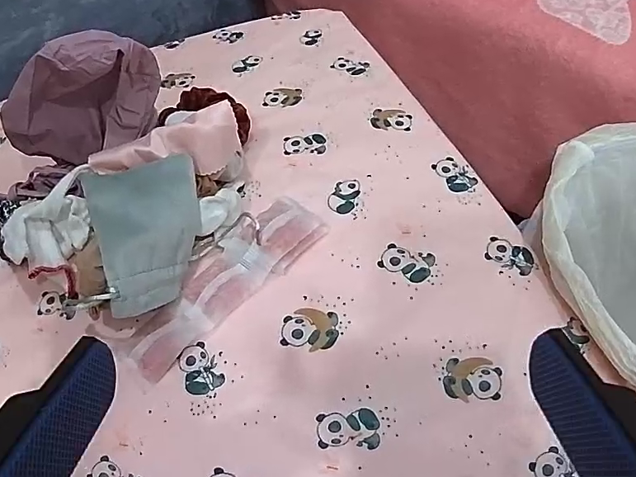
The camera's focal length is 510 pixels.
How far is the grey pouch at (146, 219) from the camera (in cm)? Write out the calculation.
True size ≈ 8.7 cm
Edges: (135, 167), (164, 304)
Apparent size = √((164 − 135)² + (304 − 167)²) = 140 px
Depth = focal length × true size ÷ apparent size = 510 × 8.7 ÷ 140 = 31.7 cm
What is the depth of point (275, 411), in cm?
26.5
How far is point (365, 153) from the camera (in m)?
0.396
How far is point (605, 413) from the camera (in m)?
0.077
